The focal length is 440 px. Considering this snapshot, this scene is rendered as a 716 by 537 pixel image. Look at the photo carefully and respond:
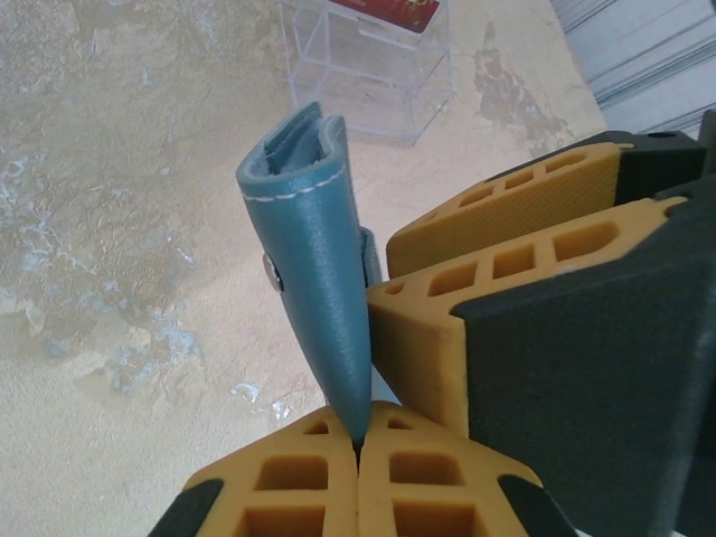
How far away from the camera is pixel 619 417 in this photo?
0.213 ft

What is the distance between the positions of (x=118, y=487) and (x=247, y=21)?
27.0 cm

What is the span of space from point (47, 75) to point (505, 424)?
0.25m

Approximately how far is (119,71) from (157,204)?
7.3 centimetres

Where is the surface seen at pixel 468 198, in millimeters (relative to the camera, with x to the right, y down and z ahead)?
(32, -19, 122)

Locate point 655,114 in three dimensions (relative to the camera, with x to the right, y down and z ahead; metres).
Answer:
(0.397, -0.199, 0.568)

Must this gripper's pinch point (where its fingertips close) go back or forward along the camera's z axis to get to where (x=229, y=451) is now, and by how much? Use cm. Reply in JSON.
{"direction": "forward", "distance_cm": 12.7}

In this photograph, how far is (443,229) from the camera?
11.7 cm

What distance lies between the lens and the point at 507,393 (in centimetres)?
6.9

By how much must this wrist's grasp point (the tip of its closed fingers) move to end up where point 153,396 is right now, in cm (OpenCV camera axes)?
(-9.6, 2.8, 11.3)

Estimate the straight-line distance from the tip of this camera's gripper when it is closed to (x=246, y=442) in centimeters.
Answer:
15.6

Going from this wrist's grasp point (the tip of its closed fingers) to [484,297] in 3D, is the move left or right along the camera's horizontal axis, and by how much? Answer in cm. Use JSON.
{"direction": "right", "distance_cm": 2.0}

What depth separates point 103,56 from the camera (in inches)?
8.74

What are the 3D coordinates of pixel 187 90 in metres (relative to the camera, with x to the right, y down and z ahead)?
(-0.094, -0.099, 0.245)

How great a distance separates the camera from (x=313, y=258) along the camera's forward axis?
6.0 centimetres

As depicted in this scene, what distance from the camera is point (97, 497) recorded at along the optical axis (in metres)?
0.19

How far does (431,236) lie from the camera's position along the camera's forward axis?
119 mm

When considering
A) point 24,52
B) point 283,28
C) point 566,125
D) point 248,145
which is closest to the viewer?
point 24,52

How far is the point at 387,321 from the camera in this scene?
3.33 inches

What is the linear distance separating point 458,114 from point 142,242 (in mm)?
283

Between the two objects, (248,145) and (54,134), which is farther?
(248,145)

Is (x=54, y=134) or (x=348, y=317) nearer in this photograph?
(x=348, y=317)

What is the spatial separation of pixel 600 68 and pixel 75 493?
27.58 inches

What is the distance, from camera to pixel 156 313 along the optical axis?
0.21 m

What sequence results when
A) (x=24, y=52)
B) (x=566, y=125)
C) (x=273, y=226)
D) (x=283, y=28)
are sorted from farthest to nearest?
(x=566, y=125) > (x=283, y=28) > (x=24, y=52) > (x=273, y=226)

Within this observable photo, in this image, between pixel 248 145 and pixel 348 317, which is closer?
pixel 348 317

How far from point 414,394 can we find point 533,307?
0.03m
